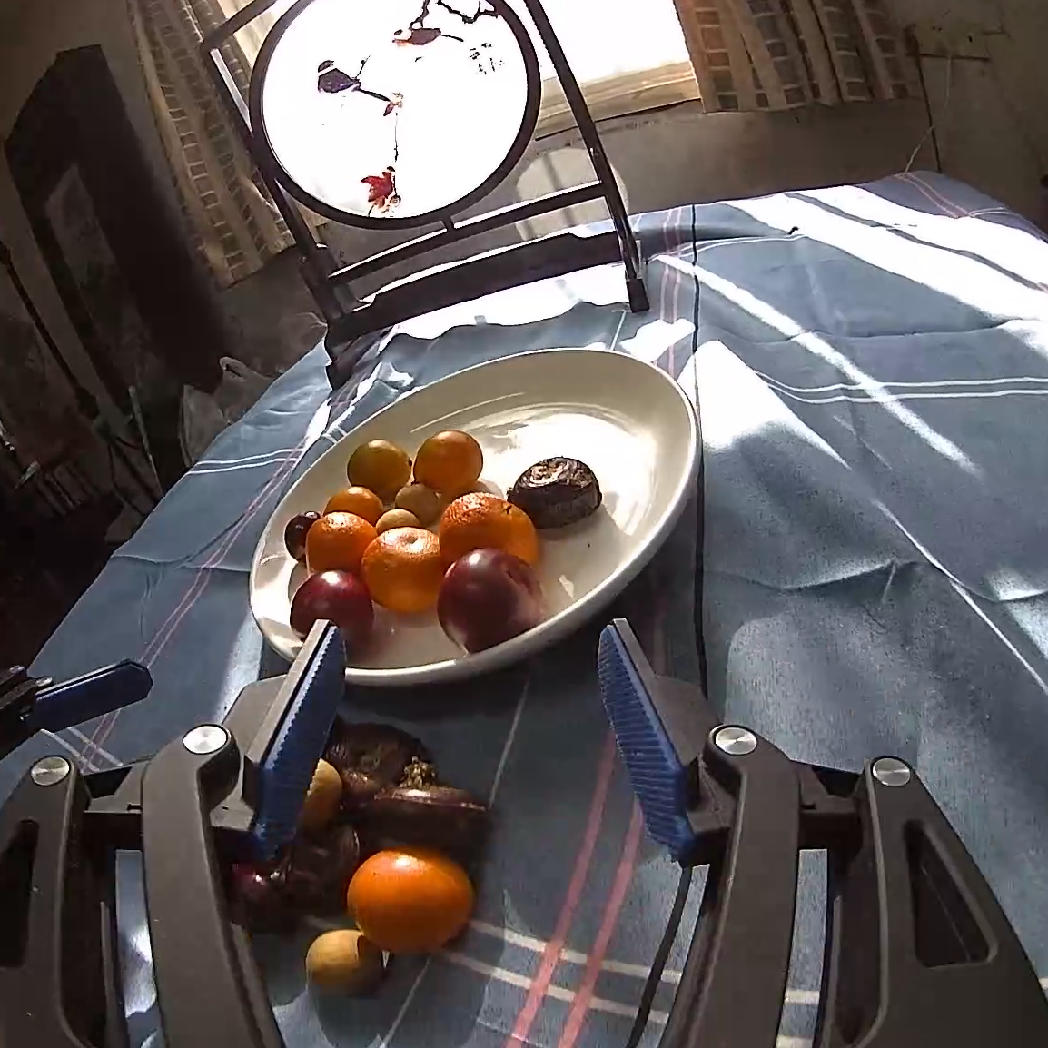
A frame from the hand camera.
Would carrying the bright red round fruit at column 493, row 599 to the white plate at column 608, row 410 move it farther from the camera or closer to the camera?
farther
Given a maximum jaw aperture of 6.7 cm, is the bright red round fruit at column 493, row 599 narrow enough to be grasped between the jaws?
yes
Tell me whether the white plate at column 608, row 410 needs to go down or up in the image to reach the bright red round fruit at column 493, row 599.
down
